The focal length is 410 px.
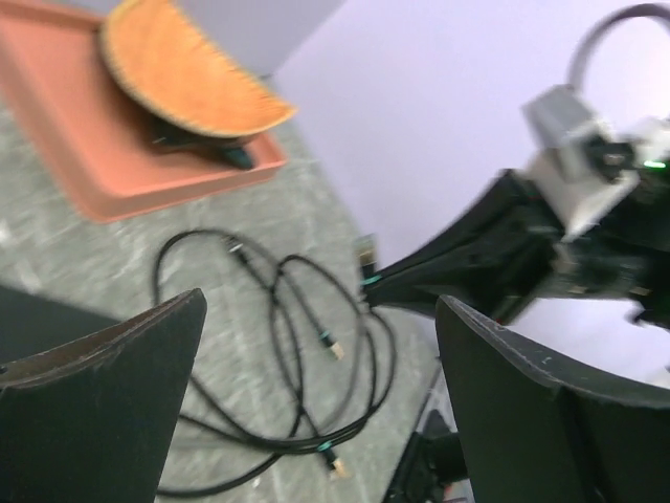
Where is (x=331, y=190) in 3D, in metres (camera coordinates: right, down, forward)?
(-0.005, -0.130, 0.837)

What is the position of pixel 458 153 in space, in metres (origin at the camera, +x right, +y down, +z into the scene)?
(0.233, -0.188, 0.766)

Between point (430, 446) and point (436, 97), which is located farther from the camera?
point (436, 97)

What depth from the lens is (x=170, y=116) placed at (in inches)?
15.62

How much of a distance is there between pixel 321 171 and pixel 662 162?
0.660 meters

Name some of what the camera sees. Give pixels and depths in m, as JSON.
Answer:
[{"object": "held plug", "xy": [365, 258], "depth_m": 0.268}]

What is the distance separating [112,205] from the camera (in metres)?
0.372

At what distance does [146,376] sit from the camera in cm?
10.6

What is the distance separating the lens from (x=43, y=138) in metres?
0.362

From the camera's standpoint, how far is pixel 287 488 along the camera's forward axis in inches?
15.47

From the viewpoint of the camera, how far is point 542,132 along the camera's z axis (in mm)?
229

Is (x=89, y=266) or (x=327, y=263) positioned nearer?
(x=89, y=266)

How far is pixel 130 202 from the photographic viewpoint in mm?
385

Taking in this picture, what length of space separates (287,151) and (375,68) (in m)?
0.239

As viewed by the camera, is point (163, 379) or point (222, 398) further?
point (222, 398)

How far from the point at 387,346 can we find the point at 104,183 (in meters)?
0.492

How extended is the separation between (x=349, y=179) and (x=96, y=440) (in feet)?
2.653

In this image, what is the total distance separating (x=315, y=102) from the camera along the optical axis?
85.8 cm
